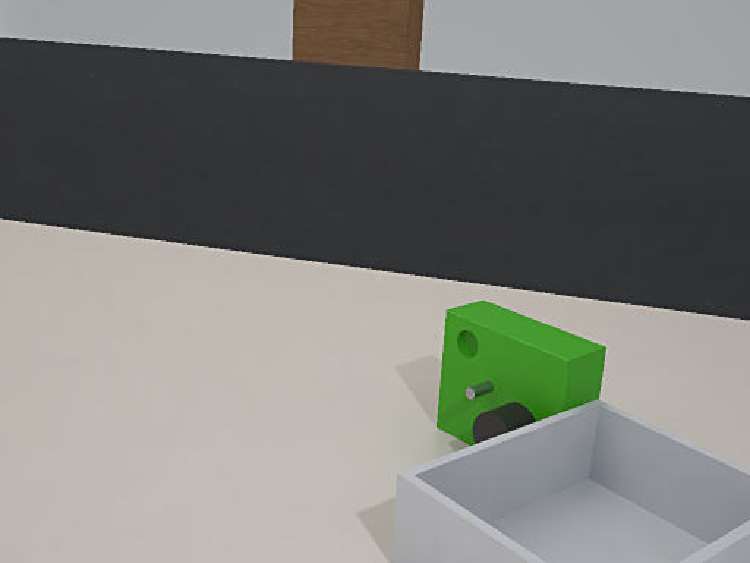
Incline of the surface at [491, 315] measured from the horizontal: 0°
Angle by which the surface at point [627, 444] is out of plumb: 0°
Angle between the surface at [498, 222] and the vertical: 0°
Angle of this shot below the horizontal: 18°
